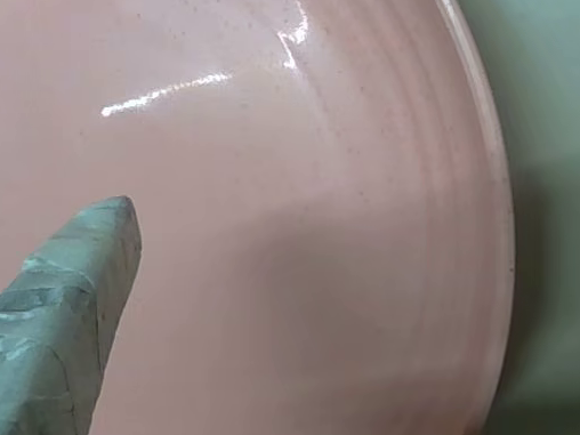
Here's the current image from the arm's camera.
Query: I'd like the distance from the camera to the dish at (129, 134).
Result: 17.6 cm
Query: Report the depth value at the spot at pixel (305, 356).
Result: 16.8 cm
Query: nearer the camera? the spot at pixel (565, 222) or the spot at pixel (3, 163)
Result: the spot at pixel (565, 222)
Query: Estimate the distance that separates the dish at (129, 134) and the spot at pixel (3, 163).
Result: 4.1 cm
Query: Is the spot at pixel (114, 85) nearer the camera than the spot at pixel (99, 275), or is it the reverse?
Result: the spot at pixel (99, 275)
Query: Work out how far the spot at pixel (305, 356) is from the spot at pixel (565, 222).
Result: 6.6 cm
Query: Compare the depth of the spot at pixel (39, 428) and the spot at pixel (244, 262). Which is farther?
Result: the spot at pixel (244, 262)
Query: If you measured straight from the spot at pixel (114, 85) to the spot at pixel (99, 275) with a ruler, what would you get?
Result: 7.3 cm
